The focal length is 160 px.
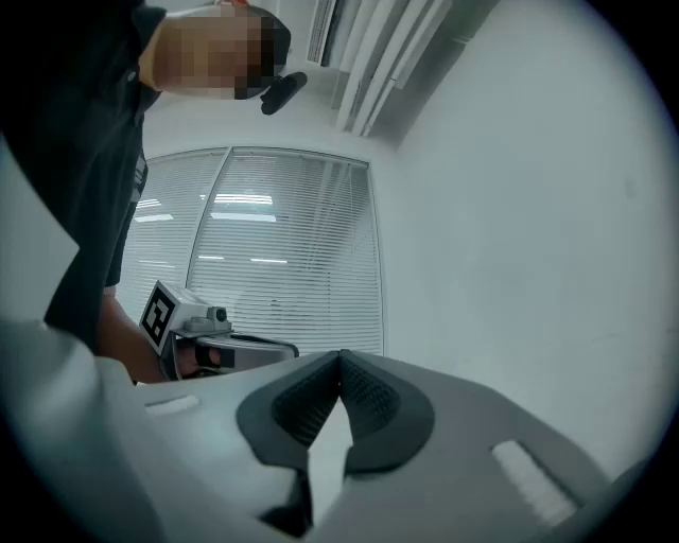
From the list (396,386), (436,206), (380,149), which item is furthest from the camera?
(380,149)

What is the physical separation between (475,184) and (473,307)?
619mm

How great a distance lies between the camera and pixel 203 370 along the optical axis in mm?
122

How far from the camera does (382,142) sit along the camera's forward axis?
131.4 centimetres

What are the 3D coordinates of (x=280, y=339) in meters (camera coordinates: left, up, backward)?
(0.303, -0.358, -0.757)

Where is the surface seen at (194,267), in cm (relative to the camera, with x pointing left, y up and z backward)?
(81.7, 1.3, -72.2)

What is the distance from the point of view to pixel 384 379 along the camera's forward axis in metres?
0.07

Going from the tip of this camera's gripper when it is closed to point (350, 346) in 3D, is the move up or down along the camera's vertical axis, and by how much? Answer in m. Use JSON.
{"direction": "down", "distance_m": 0.365}

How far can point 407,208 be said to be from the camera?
114.6cm

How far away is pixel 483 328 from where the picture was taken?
0.56 m

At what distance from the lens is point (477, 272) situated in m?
0.63

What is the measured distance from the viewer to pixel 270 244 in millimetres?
864

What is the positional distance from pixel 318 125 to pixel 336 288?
1.48 metres

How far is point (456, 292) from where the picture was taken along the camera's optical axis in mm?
740

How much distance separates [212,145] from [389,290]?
5.717ft

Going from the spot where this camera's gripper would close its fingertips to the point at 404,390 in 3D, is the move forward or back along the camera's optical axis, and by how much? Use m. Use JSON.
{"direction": "back", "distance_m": 0.052}

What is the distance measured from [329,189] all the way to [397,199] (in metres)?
0.53

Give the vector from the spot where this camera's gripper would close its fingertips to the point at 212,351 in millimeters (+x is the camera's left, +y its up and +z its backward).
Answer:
(121, -29, -19)

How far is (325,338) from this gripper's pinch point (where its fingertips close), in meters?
0.78

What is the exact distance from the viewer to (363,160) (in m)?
1.17

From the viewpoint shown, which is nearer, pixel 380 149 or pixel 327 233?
pixel 327 233

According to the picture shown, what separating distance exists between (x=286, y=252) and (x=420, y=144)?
4.265 feet

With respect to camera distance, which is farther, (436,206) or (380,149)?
(380,149)

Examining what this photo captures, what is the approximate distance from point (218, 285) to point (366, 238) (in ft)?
3.02

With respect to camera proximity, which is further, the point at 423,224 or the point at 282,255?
the point at 423,224

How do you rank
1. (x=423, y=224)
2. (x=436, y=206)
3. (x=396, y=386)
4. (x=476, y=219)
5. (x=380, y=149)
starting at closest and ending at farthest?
(x=396, y=386) → (x=476, y=219) → (x=436, y=206) → (x=423, y=224) → (x=380, y=149)

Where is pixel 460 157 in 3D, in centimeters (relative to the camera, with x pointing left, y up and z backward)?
(-69.2, 64.5, -67.3)
